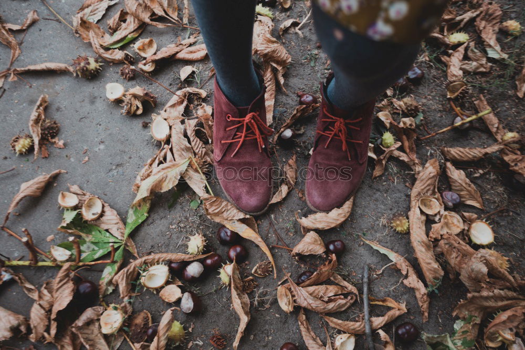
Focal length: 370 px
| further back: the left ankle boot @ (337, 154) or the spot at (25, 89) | The spot at (25, 89) |
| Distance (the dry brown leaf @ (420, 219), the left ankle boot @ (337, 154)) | 0.164 m |
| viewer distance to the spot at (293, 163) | 0.644 m |
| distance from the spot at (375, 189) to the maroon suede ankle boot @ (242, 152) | 0.234 m |
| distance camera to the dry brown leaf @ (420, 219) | 0.582 m |
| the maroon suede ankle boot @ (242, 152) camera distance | 0.605 m |
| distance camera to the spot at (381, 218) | 0.604 m |
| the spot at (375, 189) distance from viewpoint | 0.630 m |
